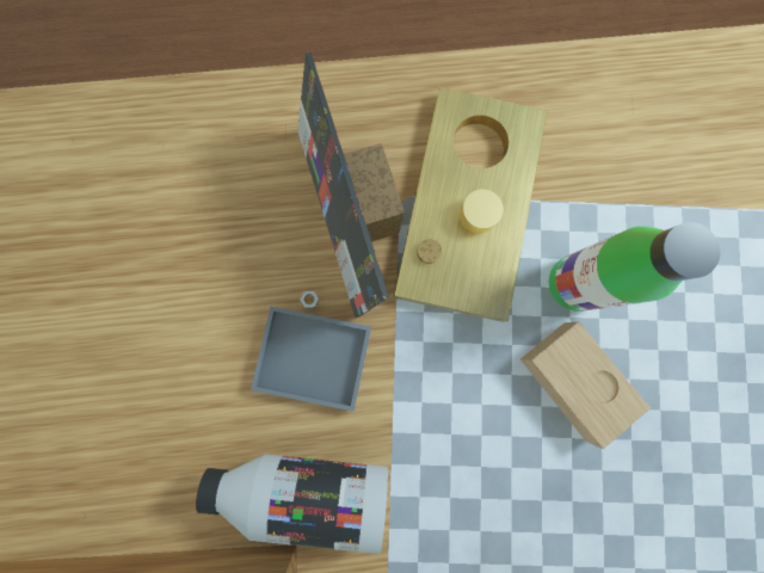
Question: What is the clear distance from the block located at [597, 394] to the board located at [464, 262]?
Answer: About 3.1 cm.

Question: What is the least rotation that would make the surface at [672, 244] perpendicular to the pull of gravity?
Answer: About 1°.

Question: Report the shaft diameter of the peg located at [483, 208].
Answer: About 3.0 cm.

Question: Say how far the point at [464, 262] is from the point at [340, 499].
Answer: About 19.5 cm.

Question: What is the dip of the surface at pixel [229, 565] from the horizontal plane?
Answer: About 90°.

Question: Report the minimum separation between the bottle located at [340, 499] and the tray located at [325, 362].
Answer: About 3.7 cm.

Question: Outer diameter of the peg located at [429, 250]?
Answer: About 1.9 cm.

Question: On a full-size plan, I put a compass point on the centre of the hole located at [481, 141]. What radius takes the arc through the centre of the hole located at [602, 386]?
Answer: About 21.2 cm.

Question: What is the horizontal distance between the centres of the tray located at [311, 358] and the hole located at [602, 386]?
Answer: About 21.9 cm.

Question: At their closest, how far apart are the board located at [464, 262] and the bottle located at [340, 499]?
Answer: About 12.5 cm.

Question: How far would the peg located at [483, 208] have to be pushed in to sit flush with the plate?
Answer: About 1.8 cm.

